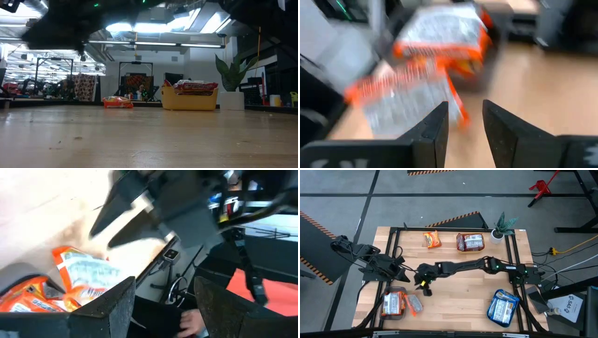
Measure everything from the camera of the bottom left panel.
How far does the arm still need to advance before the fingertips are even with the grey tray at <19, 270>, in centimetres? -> ~12 centimetres
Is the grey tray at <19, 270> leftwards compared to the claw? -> yes
